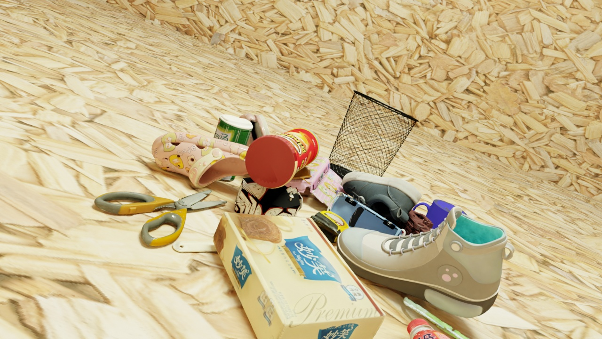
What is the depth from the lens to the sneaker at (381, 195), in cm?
91.7
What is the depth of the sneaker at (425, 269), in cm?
65.3
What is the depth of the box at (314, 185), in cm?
98.4
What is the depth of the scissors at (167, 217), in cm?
67.2
